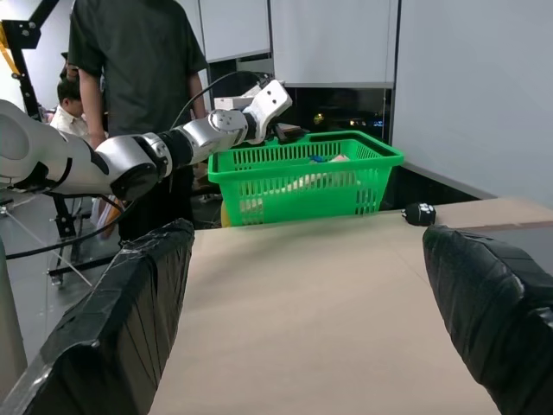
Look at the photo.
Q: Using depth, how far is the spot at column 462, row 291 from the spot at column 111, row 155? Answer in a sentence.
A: The distance separating the spot at column 462, row 291 and the spot at column 111, row 155 is roughly 16.0 inches.
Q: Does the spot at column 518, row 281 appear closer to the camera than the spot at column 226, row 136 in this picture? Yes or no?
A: Yes.
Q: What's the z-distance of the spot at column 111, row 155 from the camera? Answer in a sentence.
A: The depth of the spot at column 111, row 155 is 15.7 inches.
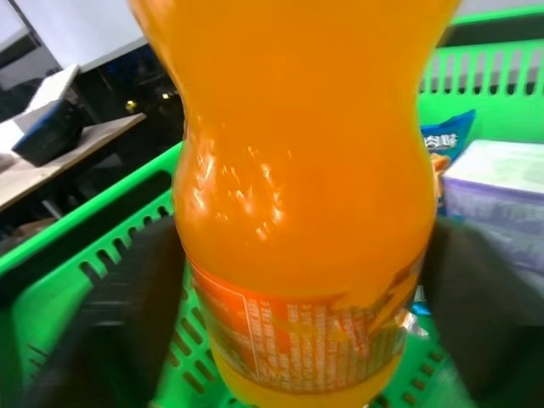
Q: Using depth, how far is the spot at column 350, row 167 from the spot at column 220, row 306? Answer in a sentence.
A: The distance separating the spot at column 350, row 167 and the spot at column 220, row 306 is roughly 1.6 inches.
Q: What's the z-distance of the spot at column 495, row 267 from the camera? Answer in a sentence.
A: The depth of the spot at column 495, row 267 is 2.6 inches.
